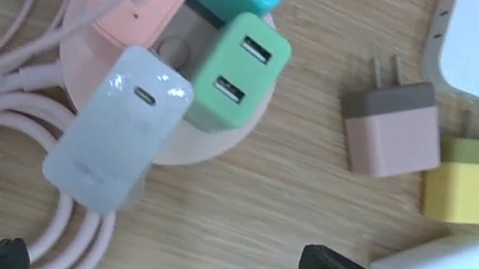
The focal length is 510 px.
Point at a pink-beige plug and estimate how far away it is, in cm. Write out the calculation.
Position in the image: (393, 120)
Opposite edges: (345, 122), (437, 109)
Apparent size = sqrt((437 - 345)^2 + (122 - 109)^2) = 93 px
Physical size: about 4.5 cm
Distance from the camera = focal length * physical size / apparent size = 510 * 4.5 / 93 = 24.7 cm
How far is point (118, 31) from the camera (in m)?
0.180
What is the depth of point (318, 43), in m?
0.269
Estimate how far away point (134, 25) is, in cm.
18.1
